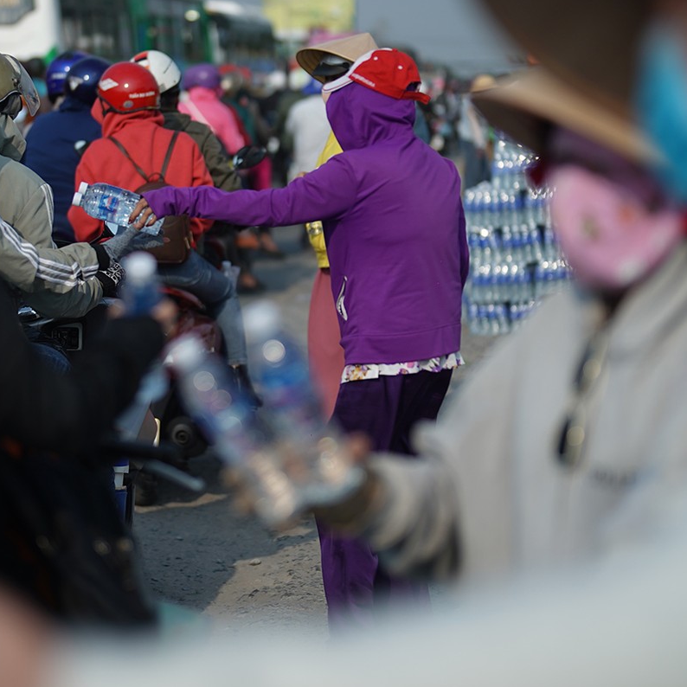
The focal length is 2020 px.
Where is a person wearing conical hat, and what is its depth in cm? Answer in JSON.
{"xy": [573, 368], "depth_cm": 199.8}
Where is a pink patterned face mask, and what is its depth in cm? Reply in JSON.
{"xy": [608, 230], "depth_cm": 195.0}
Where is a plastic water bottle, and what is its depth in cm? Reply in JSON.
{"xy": [297, 410], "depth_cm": 196.2}
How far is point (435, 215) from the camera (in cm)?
490.4
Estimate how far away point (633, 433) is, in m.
1.840
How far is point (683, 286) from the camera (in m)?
1.881
